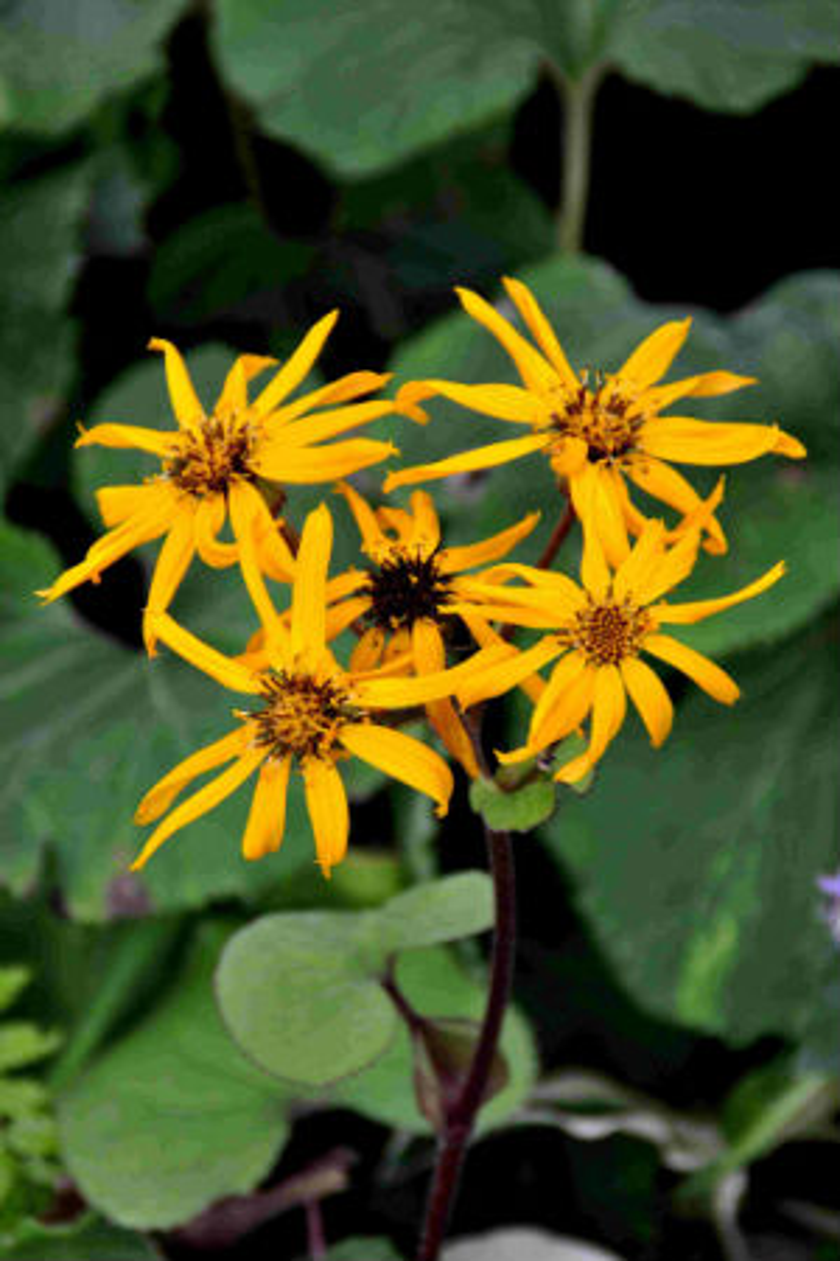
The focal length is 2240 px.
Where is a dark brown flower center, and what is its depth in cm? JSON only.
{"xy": [301, 713], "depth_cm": 41.0}
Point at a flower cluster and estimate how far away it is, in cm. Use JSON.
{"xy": [415, 573], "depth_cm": 42.0}
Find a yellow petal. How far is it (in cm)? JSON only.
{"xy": [466, 460], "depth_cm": 41.6}
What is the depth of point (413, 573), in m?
0.420
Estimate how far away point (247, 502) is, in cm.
42.4
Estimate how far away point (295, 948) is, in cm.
48.5
